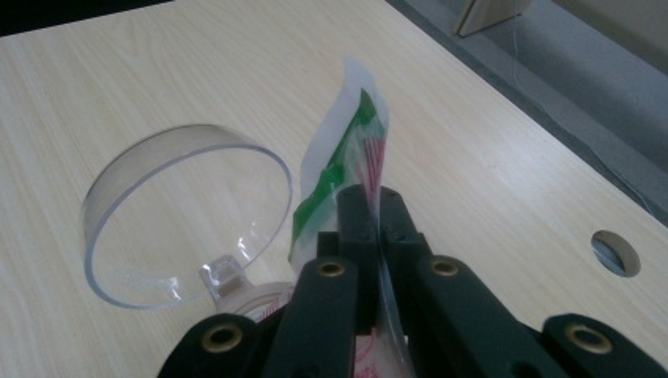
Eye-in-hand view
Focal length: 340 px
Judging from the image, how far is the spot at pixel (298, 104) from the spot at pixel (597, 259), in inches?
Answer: around 13.1 in
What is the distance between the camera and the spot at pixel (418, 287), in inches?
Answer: around 2.7 in
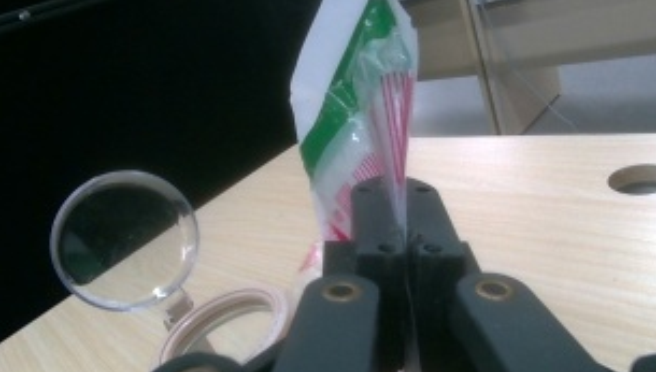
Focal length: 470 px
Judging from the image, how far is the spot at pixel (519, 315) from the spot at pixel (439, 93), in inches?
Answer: around 95.3 in
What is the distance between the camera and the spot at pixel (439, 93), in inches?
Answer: around 93.3 in
